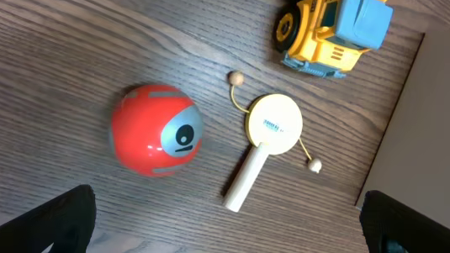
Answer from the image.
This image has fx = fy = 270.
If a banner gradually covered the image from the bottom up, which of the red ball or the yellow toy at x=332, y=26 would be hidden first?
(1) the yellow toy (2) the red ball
(2) the red ball

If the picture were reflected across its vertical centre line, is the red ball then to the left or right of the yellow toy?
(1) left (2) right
(2) right

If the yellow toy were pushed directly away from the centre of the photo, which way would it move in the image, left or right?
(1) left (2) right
(2) right

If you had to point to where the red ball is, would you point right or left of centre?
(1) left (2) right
(1) left

